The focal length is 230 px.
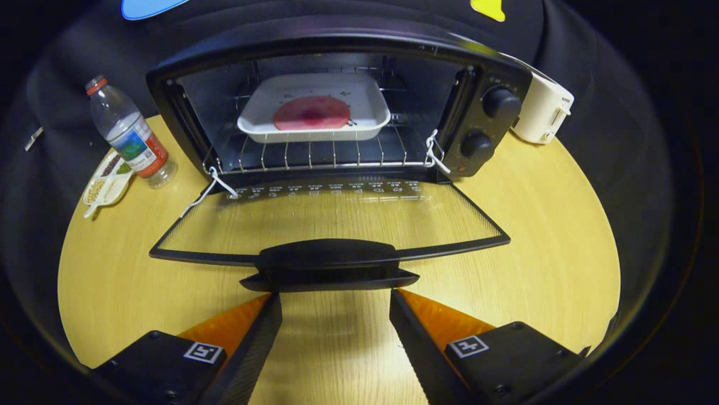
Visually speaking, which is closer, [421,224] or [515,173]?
[421,224]

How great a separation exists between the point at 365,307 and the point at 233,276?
0.14 metres

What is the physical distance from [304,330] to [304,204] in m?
0.15

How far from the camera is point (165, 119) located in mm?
141

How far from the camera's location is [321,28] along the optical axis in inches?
4.52

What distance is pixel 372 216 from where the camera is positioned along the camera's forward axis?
25.5 cm

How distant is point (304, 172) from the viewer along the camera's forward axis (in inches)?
9.85

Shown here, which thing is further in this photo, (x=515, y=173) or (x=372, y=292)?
(x=515, y=173)

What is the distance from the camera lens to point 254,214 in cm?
24.5

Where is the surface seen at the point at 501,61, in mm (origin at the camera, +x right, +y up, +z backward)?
(125, 134, -132)

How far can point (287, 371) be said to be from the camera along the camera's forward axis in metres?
0.15

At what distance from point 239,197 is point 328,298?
0.17 meters

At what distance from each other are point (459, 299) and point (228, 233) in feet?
0.87

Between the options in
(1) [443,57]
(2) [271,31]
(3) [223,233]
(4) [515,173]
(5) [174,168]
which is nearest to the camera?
(2) [271,31]

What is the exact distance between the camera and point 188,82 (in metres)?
0.13

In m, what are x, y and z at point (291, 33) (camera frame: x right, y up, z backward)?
(-0.041, 0.129, -0.110)

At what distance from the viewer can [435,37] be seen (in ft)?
0.41

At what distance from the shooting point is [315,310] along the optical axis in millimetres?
195

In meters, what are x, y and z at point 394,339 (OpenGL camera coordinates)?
(0.038, -0.149, -0.183)

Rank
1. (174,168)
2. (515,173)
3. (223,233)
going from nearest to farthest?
(223,233)
(174,168)
(515,173)

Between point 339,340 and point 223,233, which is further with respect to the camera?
point 223,233

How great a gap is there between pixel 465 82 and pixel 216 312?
1.120ft

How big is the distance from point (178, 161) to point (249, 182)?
0.544ft
